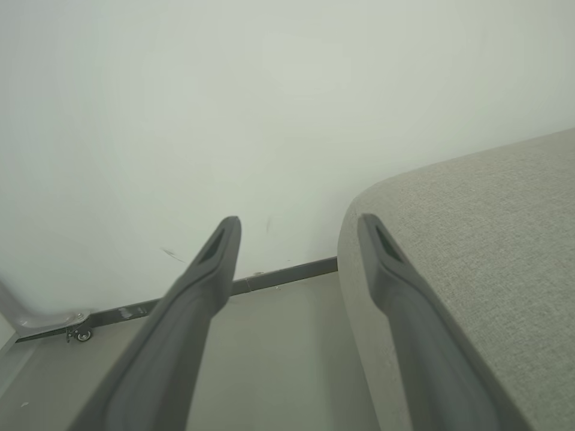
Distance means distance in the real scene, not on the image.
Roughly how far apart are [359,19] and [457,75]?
0.227 m

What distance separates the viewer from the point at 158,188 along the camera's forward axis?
697 mm

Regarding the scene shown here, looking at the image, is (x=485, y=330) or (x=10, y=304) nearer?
(x=485, y=330)

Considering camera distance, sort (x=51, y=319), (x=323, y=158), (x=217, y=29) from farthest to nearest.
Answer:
(x=51, y=319)
(x=323, y=158)
(x=217, y=29)

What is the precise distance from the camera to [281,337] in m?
0.683

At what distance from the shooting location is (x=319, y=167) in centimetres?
69.1

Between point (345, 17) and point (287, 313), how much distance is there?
2.107 feet

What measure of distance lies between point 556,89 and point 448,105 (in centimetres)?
22.6

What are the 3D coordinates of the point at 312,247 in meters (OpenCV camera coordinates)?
(0.069, 0.085, 0.793)

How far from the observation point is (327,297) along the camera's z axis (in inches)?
30.01

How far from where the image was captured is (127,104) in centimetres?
61.3

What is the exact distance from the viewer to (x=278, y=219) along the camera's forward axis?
75.2cm

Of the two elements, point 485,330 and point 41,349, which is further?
point 41,349

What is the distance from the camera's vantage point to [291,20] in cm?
55.3

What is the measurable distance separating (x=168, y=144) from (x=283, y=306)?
0.480m

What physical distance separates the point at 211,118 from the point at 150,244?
36.5 cm

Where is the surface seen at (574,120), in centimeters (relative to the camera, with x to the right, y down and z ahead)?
(62.9, -20.9, 64.4)

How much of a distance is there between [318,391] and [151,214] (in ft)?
1.810

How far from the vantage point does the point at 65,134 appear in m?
0.634

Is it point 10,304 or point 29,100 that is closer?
point 29,100

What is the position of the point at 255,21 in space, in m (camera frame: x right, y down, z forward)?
(-0.056, -0.348, 0.552)

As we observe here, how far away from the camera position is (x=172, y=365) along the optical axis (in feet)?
0.208

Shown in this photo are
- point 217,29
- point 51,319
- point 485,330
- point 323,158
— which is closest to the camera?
point 485,330
